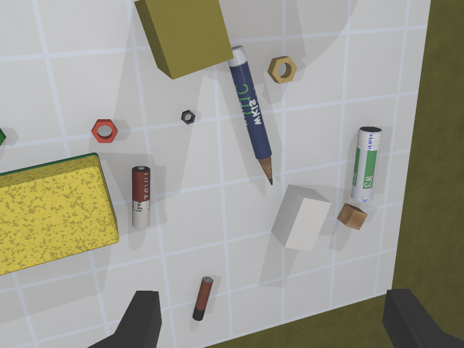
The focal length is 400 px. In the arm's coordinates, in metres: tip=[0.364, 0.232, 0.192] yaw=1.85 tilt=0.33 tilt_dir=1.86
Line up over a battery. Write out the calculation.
Battery: pixel (140, 197)
Where the gripper would land: (161, 128)
Offset right in the picture ≈ -0.023 m
Offset up in the picture ≈ -0.050 m
Picture right, in the arm's axes = (cos(yaw), sin(yaw)) = (cos(1.85), sin(1.85)) = (-0.276, 0.961)
Picture up, in the arm's axes = (-sin(yaw), cos(yaw)) = (-0.961, -0.276)
Move = offset right * picture right + offset up * picture up = -0.023 * (-0.276, 0.961) + (-0.050) * (-0.961, -0.276) = (0.054, -0.008) m
New position = tip + move = (0.364, 0.232) + (0.054, -0.008) = (0.418, 0.224) m
Length of the move = sqrt(0.054^2 + (-0.008)^2) = 0.055 m
Lined up to begin with (within 0.02 m)? 0.055 >= 0.02, so no
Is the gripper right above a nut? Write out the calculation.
Nut: pixel (191, 119)
Where the gripper would land: (161, 128)
Offset right in the picture ≈ 0.024 m
Offset up in the picture ≈ 0.005 m
Picture right, in the arm's axes = (cos(yaw), sin(yaw)) = (cos(1.85), sin(1.85)) = (-0.276, 0.961)
Picture up, in the arm's axes = (-sin(yaw), cos(yaw)) = (-0.961, -0.276)
Move = offset right * picture right + offset up * picture up = 0.024 * (-0.276, 0.961) + 0.005 * (-0.961, -0.276) = (-0.011, 0.022) m
New position = tip + move = (0.364, 0.232) + (-0.011, 0.022) = (0.353, 0.254) m
Length of the move = sqrt((-0.011)^2 + 0.022^2) = 0.025 m
Lined up (within 0.02 m)? 0.025 >= 0.02, so no
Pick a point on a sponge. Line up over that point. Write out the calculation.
Sponge: pixel (54, 212)
Where the gripper would land: (161, 128)
Offset right in the picture ≈ -0.083 m
Offset up in the picture ≈ -0.042 m
Picture right, in the arm's axes = (cos(yaw), sin(yaw)) = (cos(1.85), sin(1.85)) = (-0.276, 0.961)
Picture up, in the arm's axes = (-sin(yaw), cos(yaw)) = (-0.961, -0.276)
Move = offset right * picture right + offset up * picture up = -0.083 * (-0.276, 0.961) + (-0.042) * (-0.961, -0.276) = (0.063, -0.068) m
New position = tip + move = (0.364, 0.232) + (0.063, -0.068) = (0.427, 0.164) m
Length of the move = sqrt(0.063^2 + (-0.068)^2) = 0.093 m
Lined up to begin with (within 0.02 m)? 0.093 >= 0.02, so no
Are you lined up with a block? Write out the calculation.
Block: pixel (185, 34)
Where the gripper would land: (161, 128)
Offset right in the picture ≈ 0.011 m
Offset up in the picture ≈ 0.073 m
Picture right, in the arm's axes = (cos(yaw), sin(yaw)) = (cos(1.85), sin(1.85)) = (-0.276, 0.961)
Picture up, in the arm's axes = (-sin(yaw), cos(yaw)) = (-0.961, -0.276)
Move = offset right * picture right + offset up * picture up = 0.011 * (-0.276, 0.961) + 0.073 * (-0.961, -0.276) = (-0.073, -0.010) m
New position = tip + move = (0.364, 0.232) + (-0.073, -0.010) = (0.291, 0.222) m
Length of the move = sqrt((-0.073)^2 + (-0.010)^2) = 0.074 m
Lined up (within 0.02 m)? 0.074 >= 0.02, so no
